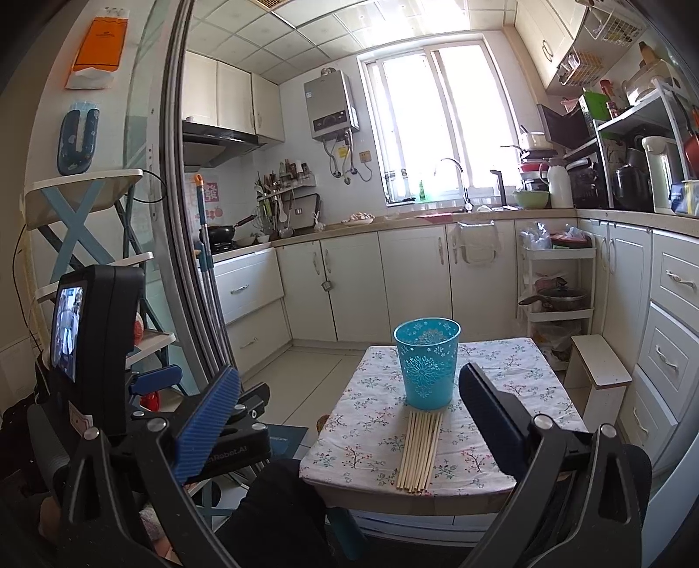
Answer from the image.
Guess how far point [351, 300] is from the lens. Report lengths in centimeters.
161.6cm
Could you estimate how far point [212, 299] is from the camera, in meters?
0.722m
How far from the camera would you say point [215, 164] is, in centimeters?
174.6cm
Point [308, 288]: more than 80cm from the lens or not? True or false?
true
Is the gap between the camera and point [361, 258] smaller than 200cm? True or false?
true
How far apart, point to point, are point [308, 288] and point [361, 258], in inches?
16.4in
